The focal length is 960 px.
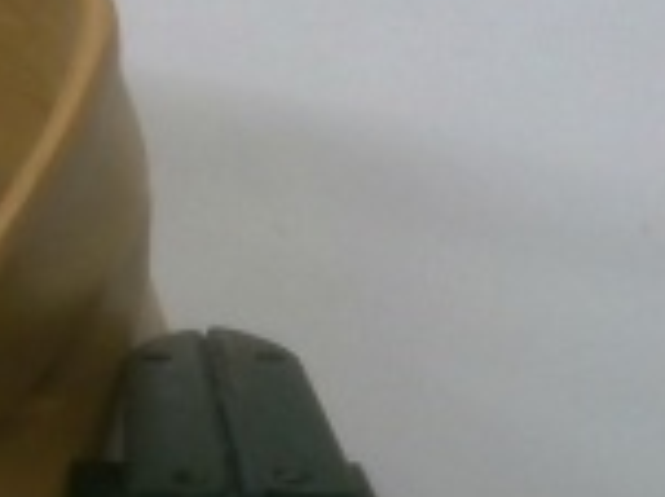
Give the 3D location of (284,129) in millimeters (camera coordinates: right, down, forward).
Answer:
(-9, -21, 175)

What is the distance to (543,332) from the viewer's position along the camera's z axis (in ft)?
0.500

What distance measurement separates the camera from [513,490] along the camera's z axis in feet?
0.448

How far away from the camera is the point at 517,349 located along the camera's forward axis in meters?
0.151

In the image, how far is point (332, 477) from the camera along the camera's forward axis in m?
0.076

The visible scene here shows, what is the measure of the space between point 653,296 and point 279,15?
0.284 feet

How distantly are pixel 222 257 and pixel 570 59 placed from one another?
74 mm

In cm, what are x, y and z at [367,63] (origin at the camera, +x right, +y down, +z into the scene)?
(0.5, -3.4, 18.6)

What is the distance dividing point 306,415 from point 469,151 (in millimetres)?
96

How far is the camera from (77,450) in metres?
0.081

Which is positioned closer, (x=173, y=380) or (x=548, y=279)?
(x=173, y=380)

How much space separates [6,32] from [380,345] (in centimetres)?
7.5

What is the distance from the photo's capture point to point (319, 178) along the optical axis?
169 millimetres

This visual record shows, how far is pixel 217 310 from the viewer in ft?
0.498

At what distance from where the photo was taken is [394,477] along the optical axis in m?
0.136

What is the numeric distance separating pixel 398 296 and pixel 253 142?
0.040 meters

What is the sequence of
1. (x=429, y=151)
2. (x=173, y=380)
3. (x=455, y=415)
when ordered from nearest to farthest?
(x=173, y=380) → (x=455, y=415) → (x=429, y=151)

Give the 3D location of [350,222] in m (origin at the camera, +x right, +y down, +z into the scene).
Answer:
(0.002, -0.004, 0.164)

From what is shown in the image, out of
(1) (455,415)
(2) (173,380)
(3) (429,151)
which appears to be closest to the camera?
(2) (173,380)

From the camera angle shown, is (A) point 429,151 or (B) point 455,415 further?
(A) point 429,151

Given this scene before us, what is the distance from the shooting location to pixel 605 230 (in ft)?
0.540

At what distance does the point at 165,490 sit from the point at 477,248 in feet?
0.322
